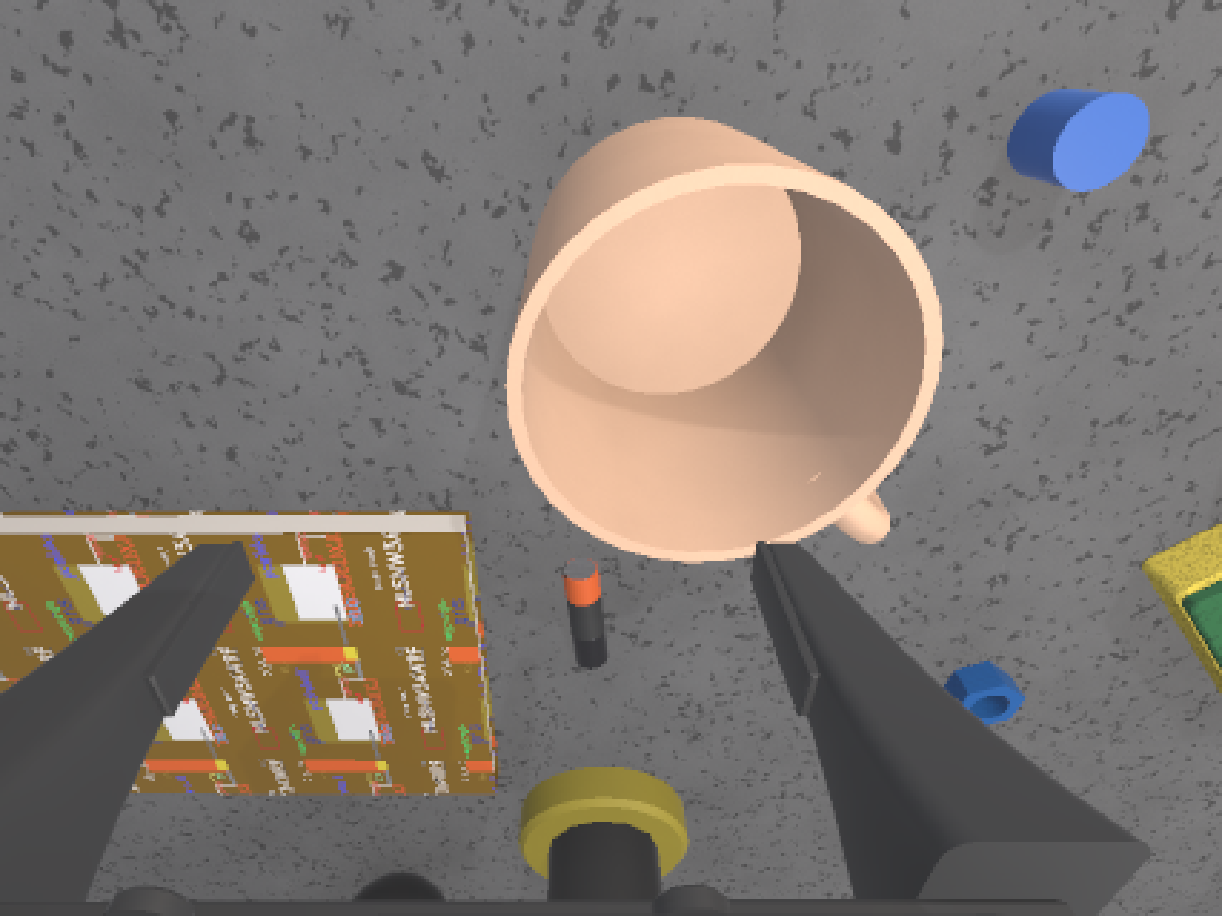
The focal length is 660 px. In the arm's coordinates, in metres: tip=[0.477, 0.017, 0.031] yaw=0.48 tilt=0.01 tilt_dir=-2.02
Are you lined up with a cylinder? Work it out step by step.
Cylinder: pixel (1077, 138)
Going straight down, the gripper lands at: (541, 283)
Error right in the image: about 0.132 m
Error up in the image: about 0.042 m
Image right, in the arm's axes = (cos(yaw), sin(yaw)) = (cos(0.48), sin(0.48)) = (0.887, 0.462)
Image up, in the arm's axes = (-sin(yaw), cos(yaw)) = (-0.462, 0.887)
Move = error right * image right + error up * image up = 0.132 * (0.887, 0.462) + 0.042 * (-0.462, 0.887) = (0.098, 0.098) m
Target = tip + move = (0.477, 0.017) + (0.098, 0.098) = (0.575, 0.115) m
Length of the move = sqrt(0.098^2 + 0.098^2) = 0.139 m
Lined up (within 0.02 m)? 0.139 >= 0.02, so no
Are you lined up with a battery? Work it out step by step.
Battery: pixel (585, 611)
Going straight down, the gripper lands at: (541, 283)
Error right in the image: about 0.014 m
Error up in the image: about -0.126 m
Image right, in the arm's axes = (cos(yaw), sin(yaw)) = (cos(0.48), sin(0.48)) = (0.887, 0.462)
Image up, in the arm's axes = (-sin(yaw), cos(yaw)) = (-0.462, 0.887)
Move = error right * image right + error up * image up = 0.014 * (0.887, 0.462) + (-0.126) * (-0.462, 0.887) = (0.071, -0.105) m
Target = tip + move = (0.477, 0.017) + (0.071, -0.105) = (0.548, -0.088) m
Length of the move = sqrt(0.071^2 + (-0.105)^2) = 0.127 m
Lined up (within 0.02 m)? 0.127 >= 0.02, so no
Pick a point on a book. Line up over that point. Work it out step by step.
Book: pixel (284, 679)
Going straight down, the gripper lands at: (541, 283)
Error right in the image: about -0.114 m
Error up in the image: about -0.167 m
Image right, in the arm's axes = (cos(yaw), sin(yaw)) = (cos(0.48), sin(0.48)) = (0.887, 0.462)
Image up, in the arm's axes = (-sin(yaw), cos(yaw)) = (-0.462, 0.887)
Move = error right * image right + error up * image up = -0.114 * (0.887, 0.462) + (-0.167) * (-0.462, 0.887) = (-0.024, -0.201) m
Target = tip + move = (0.477, 0.017) + (-0.024, -0.201) = (0.453, -0.184) m
Length of the move = sqrt((-0.024)^2 + (-0.201)^2) = 0.202 m
Lined up already (within 0.02 m)? 0.202 >= 0.02, so no
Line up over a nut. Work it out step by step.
Nut: pixel (985, 682)
Going straight down, the gripper lands at: (541, 283)
Error right in the image: about 0.190 m
Error up in the image: about -0.170 m
Image right, in the arm's axes = (cos(yaw), sin(yaw)) = (cos(0.48), sin(0.48)) = (0.887, 0.462)
Image up, in the arm's axes = (-sin(yaw), cos(yaw)) = (-0.462, 0.887)
Move = error right * image right + error up * image up = 0.190 * (0.887, 0.462) + (-0.170) * (-0.462, 0.887) = (0.247, -0.063) m
Target = tip + move = (0.477, 0.017) + (0.247, -0.063) = (0.724, -0.046) m
Length of the move = sqrt(0.247^2 + (-0.063)^2) = 0.255 m
Lined up already (within 0.02 m)? 0.255 >= 0.02, so no
